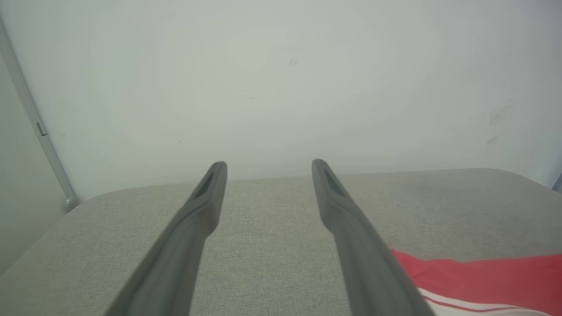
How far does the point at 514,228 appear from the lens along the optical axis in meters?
0.347

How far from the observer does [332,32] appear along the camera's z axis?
538mm

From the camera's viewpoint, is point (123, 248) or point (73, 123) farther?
point (73, 123)

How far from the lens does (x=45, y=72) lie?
494 millimetres

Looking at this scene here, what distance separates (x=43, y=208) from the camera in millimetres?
537

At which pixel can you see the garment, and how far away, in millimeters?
[482,277], 256 millimeters

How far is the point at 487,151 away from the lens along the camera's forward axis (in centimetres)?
76.2

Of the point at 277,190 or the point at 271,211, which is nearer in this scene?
the point at 271,211

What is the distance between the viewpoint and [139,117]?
0.572 meters

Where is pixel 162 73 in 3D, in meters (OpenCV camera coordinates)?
(-0.291, -0.193, 0.533)

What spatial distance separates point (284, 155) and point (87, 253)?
48.9 cm

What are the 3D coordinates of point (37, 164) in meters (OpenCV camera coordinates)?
(-0.620, 0.037, 0.522)

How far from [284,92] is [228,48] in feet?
0.578

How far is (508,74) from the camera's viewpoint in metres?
0.643

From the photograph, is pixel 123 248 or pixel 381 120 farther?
pixel 381 120

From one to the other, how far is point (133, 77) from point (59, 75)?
0.577 ft

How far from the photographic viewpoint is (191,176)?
666mm

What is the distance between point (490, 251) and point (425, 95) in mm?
478
